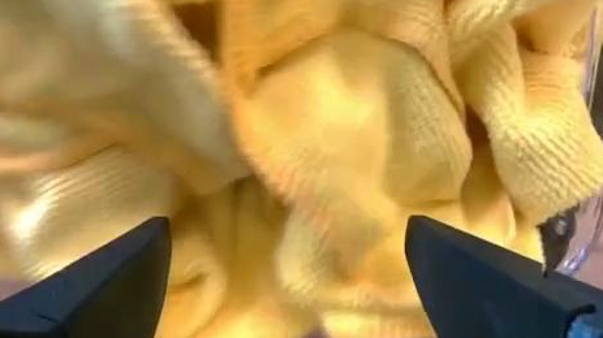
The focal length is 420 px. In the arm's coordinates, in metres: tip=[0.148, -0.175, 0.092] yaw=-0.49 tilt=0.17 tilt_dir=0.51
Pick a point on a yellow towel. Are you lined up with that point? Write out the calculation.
Yellow towel: pixel (288, 85)
Spot straight below the gripper: (293, 233)
Offset right in the picture ≈ -0.002 m
Offset up in the picture ≈ 0.038 m
Picture right, in the arm's axes = (cos(yaw), sin(yaw)) = (cos(-0.49), sin(-0.49)) = (0.882, -0.471)
Picture up, in the arm's axes = (-sin(yaw), cos(yaw)) = (0.471, 0.882)
Move = offset right * picture right + offset up * picture up = -0.002 * (0.882, -0.471) + 0.038 * (0.471, 0.882) = (0.016, 0.034) m
New position = tip + move = (0.148, -0.175) + (0.016, 0.034) = (0.164, -0.141) m
Length of the move = sqrt(0.016^2 + 0.034^2) = 0.038 m
Lined up (within 0.02 m)? 0.038 >= 0.02, so no
